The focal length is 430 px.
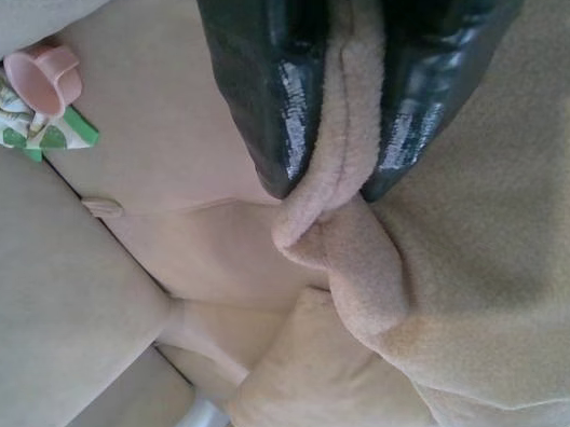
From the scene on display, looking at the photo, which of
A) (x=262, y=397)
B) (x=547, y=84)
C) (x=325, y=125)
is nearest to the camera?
(x=325, y=125)

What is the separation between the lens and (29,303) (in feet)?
2.425

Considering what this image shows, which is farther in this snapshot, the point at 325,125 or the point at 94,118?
the point at 94,118

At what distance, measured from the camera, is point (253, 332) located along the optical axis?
0.873m

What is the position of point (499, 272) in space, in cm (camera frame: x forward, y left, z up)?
(11.6, -5.8, -1.6)

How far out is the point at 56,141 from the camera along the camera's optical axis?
1.940 feet

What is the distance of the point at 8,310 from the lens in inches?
28.35

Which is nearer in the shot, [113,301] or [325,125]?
[325,125]

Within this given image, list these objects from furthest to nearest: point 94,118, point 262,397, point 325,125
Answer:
point 262,397, point 94,118, point 325,125

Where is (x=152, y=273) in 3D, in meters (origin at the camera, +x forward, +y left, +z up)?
(0.885, 0.266, -0.122)

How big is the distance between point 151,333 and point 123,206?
34.6 centimetres

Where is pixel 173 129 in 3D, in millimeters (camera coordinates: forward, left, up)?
(506, 126, 95)

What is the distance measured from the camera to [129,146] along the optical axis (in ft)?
1.853

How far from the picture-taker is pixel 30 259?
720mm

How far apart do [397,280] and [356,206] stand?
3.0 centimetres

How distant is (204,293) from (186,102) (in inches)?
18.66

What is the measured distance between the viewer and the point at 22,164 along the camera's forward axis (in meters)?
0.676

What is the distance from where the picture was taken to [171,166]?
55.8 cm

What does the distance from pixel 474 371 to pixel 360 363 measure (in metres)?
0.459

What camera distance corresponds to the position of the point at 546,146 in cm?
10.5

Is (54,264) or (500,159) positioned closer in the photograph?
(500,159)

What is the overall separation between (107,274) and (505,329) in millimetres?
811

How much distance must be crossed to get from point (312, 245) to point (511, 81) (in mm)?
60
